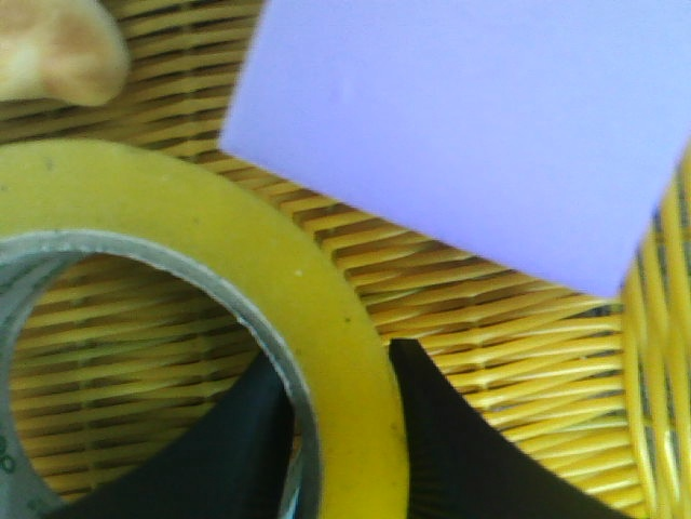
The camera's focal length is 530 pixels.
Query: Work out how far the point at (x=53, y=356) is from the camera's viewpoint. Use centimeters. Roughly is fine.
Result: 14 cm.
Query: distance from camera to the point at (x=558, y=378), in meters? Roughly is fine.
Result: 0.14 m.
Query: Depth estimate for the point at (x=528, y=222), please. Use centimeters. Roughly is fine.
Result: 8 cm.
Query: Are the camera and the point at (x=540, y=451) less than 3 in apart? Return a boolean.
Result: False
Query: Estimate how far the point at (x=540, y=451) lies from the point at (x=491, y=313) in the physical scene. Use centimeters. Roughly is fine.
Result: 4 cm.
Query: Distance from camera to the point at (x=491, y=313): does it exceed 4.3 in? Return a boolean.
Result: True
